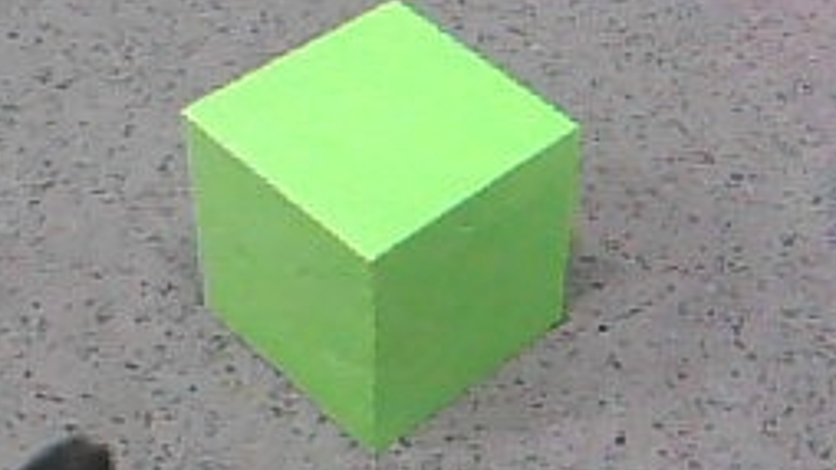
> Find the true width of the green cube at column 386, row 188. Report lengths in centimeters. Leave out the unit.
8.9
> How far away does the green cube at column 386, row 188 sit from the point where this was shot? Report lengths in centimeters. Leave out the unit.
32.7
